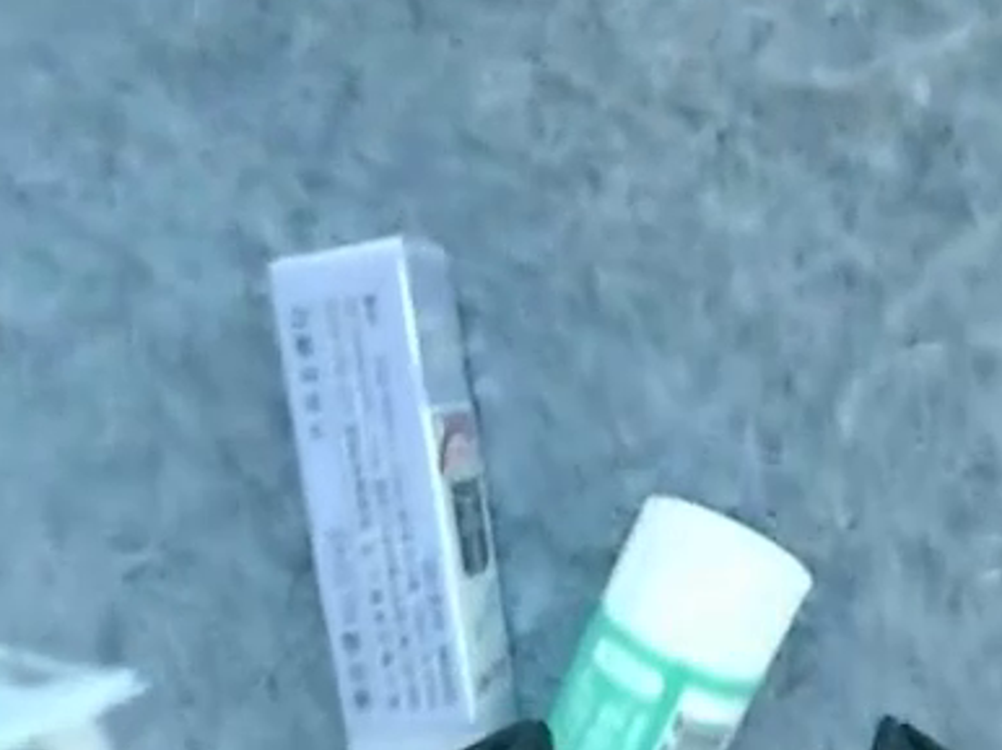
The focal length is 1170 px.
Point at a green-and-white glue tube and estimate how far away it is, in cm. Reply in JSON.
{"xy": [660, 696], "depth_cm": 12.3}
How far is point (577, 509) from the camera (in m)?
0.140
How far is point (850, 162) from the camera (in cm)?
13.0
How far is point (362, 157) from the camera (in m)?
0.139
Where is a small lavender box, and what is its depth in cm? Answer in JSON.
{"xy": [390, 525], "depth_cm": 12.7}
